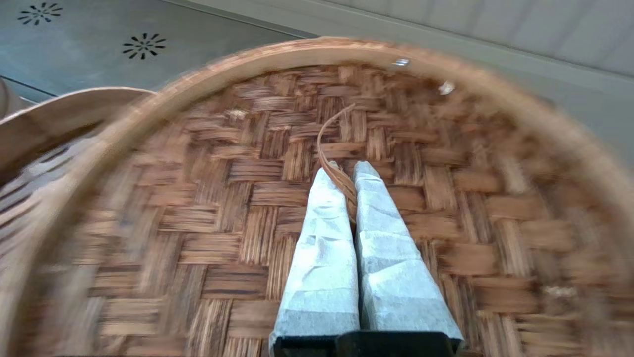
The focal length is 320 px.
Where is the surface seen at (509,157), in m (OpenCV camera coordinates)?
(0.096, -0.011, 0.158)

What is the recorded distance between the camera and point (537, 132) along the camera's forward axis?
164mm

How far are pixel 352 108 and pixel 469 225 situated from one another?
0.09 meters

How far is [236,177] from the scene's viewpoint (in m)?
0.15

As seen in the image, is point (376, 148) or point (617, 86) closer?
point (376, 148)

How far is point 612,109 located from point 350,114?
642 millimetres

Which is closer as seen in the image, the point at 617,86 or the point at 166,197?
the point at 166,197

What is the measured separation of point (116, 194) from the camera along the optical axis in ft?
0.49

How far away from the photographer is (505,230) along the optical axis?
13.7 cm

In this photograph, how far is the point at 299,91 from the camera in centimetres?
18.7

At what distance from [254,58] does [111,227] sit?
0.12m

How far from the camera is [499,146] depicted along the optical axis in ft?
0.53

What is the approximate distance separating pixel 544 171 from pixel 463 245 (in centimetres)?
6.2

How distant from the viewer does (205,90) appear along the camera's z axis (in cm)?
18.4

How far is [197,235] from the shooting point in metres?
0.14

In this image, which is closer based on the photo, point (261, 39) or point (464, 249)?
point (464, 249)

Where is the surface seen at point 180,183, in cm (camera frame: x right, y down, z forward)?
(-6.5, 0.3, 15.3)
